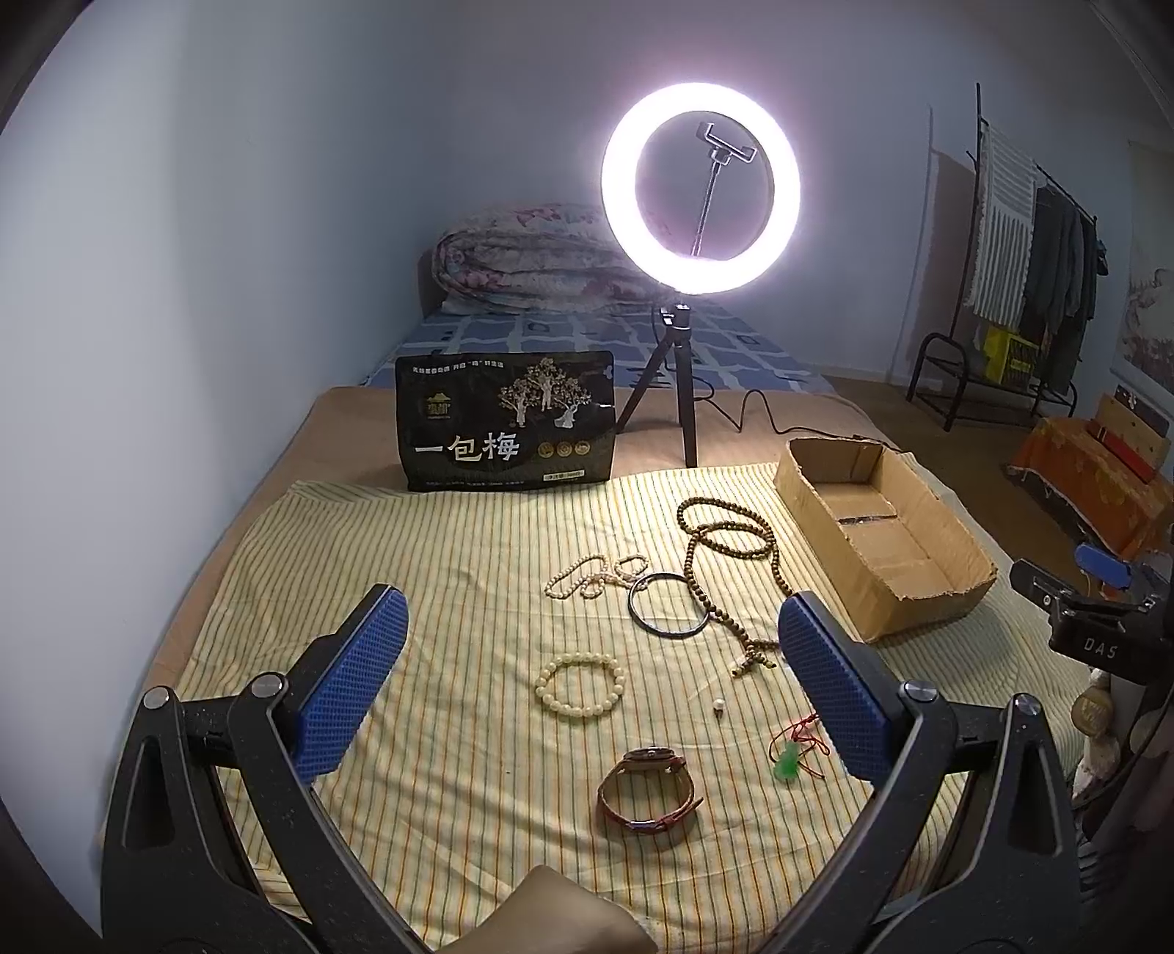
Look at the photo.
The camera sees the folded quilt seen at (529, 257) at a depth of 1172 mm.
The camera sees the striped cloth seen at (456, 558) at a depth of 397 mm.
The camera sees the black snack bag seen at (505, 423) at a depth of 474 mm.
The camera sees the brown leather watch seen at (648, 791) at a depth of 230 mm.
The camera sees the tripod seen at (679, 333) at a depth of 530 mm.
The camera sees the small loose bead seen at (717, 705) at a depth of 279 mm.
